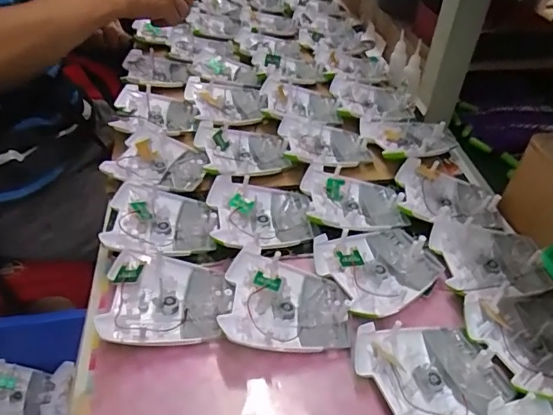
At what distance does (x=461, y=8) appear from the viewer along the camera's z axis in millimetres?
566

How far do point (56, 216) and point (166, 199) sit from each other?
31.2 centimetres

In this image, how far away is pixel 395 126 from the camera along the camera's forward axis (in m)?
0.63

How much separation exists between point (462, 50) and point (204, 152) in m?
0.35

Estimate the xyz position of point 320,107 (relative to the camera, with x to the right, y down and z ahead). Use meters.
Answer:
(0.060, -0.137, 0.669)

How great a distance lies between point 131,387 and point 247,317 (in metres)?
0.10

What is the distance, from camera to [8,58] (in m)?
0.49

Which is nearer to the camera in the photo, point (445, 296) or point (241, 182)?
point (445, 296)

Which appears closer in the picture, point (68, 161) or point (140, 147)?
point (140, 147)

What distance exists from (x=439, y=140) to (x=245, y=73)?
0.989 feet

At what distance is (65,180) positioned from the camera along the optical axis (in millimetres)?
757

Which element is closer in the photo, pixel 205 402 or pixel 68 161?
pixel 205 402

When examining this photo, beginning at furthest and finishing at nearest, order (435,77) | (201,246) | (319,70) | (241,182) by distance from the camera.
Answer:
1. (319,70)
2. (435,77)
3. (241,182)
4. (201,246)

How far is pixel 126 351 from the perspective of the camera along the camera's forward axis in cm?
39.8

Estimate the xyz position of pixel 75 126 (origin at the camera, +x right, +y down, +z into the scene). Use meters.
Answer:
(-0.320, -0.129, 0.777)

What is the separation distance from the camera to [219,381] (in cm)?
38.1

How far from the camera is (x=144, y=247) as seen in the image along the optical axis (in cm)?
44.5

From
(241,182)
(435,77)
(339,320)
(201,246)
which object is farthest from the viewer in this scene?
(435,77)

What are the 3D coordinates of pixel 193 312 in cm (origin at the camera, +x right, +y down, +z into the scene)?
(-7.1, 8.9, 41.5)

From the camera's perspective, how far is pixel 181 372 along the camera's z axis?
386 millimetres

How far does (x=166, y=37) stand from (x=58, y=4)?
25.9cm

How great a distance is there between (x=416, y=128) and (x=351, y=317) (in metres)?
0.32

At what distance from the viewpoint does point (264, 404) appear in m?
0.37
